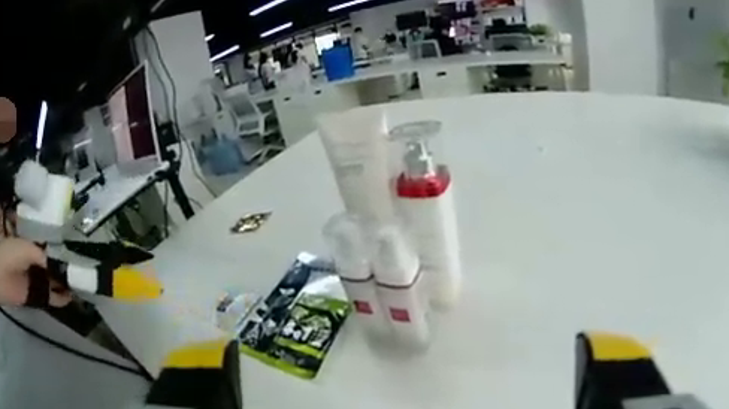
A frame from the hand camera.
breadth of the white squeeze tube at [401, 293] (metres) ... 0.031
